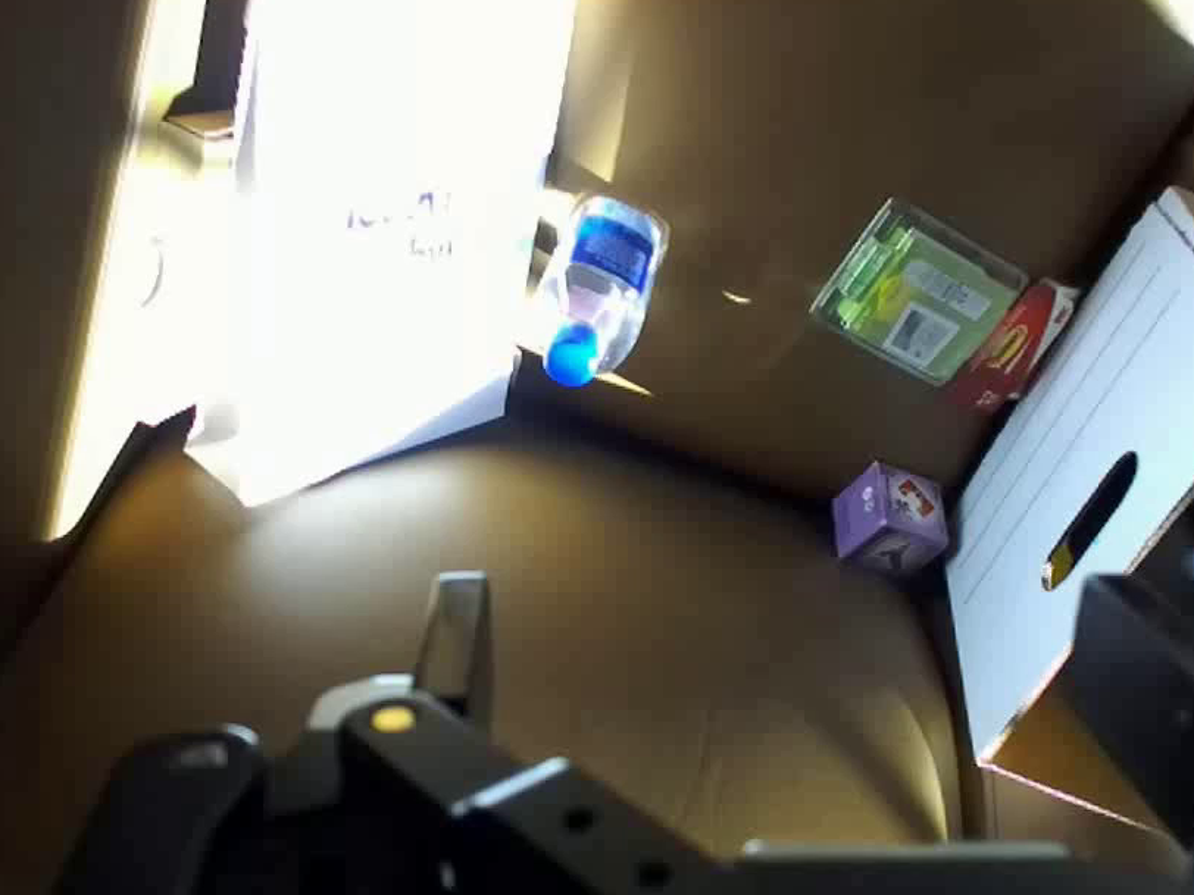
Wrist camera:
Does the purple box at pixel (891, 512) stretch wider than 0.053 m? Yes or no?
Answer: Yes.
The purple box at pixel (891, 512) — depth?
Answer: 0.832 m.
